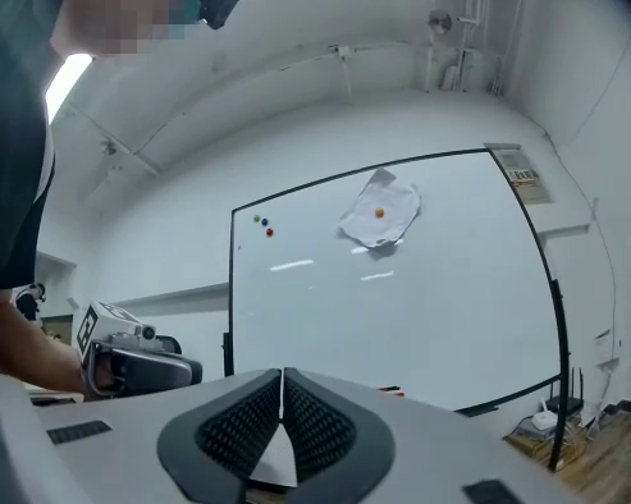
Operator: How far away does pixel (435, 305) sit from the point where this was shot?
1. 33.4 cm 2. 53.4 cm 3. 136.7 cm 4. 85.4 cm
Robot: 2.
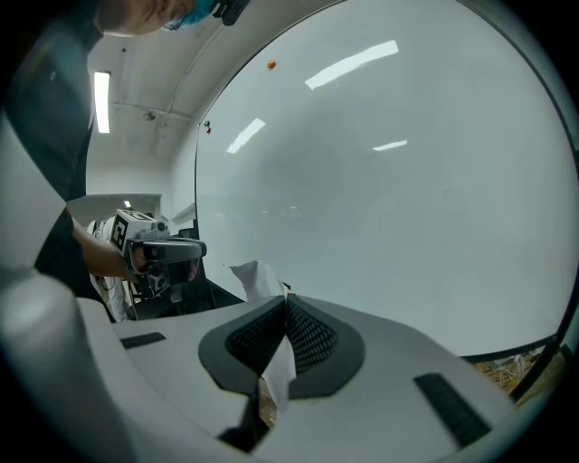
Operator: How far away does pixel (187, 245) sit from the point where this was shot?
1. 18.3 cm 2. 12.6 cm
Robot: 1.
